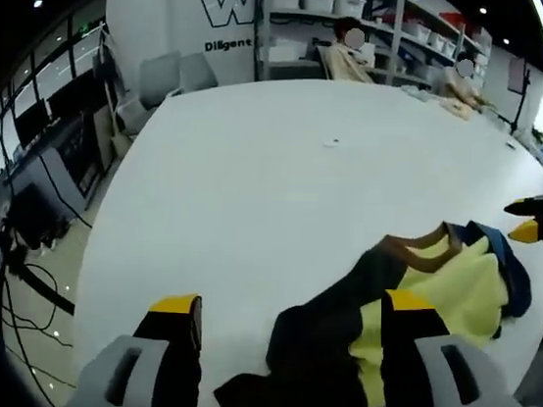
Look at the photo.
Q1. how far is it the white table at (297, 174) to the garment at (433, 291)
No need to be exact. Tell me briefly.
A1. That's roughly 0.25m.

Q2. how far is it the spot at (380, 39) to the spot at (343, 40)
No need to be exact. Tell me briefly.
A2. That's roughly 1.65m.

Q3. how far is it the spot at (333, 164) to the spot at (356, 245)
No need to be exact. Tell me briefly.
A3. That's roughly 0.16m.

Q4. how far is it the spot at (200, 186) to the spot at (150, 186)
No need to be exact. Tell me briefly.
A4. That's roughly 0.10m.

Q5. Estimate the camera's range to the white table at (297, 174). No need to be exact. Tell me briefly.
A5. Around 0.33m.

